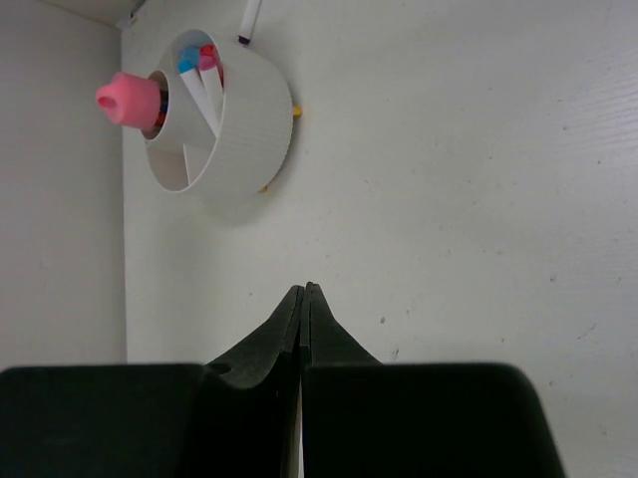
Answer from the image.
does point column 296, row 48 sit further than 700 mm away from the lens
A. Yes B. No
B
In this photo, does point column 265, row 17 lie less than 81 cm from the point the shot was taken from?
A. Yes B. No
A
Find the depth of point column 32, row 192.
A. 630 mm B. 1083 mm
A
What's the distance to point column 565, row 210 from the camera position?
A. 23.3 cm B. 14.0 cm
A
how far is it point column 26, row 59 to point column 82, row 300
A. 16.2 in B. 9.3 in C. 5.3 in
A
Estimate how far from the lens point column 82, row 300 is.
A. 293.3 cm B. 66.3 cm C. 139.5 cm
B
